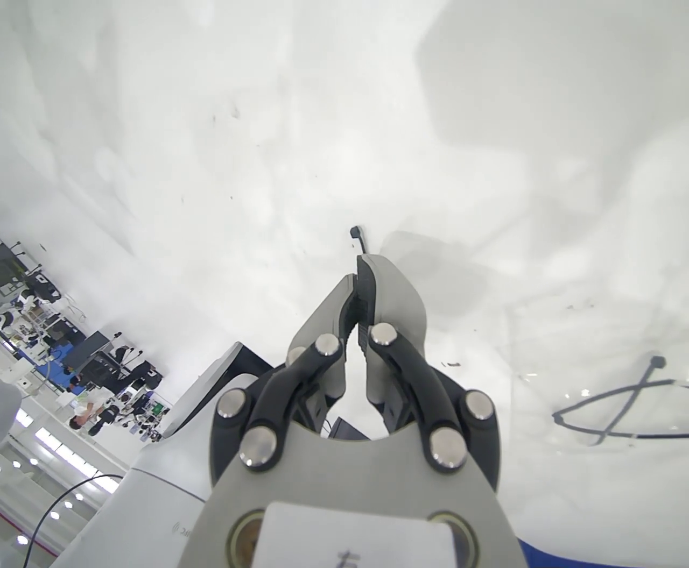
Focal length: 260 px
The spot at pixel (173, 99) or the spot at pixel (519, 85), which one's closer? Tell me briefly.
The spot at pixel (519, 85) is nearer the lens.
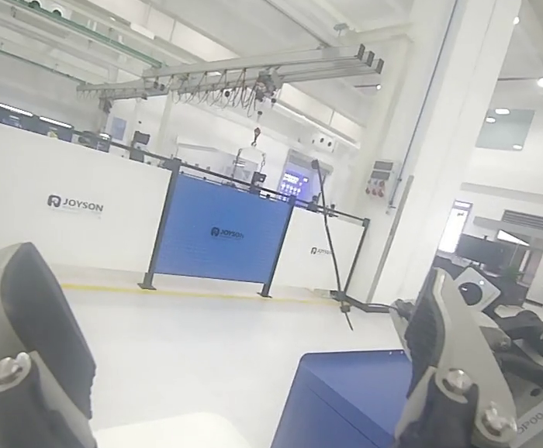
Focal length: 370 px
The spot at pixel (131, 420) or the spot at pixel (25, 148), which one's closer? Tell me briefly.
The spot at pixel (131, 420) is nearer the lens.
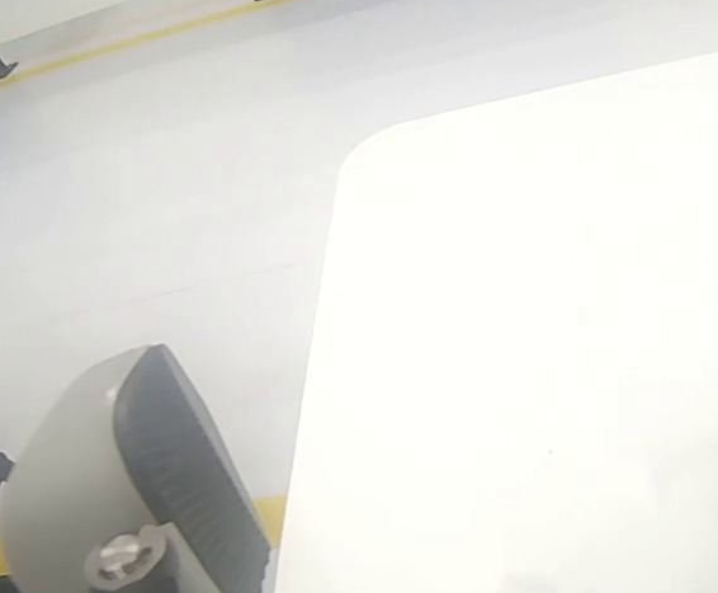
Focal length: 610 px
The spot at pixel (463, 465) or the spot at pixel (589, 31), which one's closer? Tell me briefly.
The spot at pixel (463, 465) is nearer the lens.
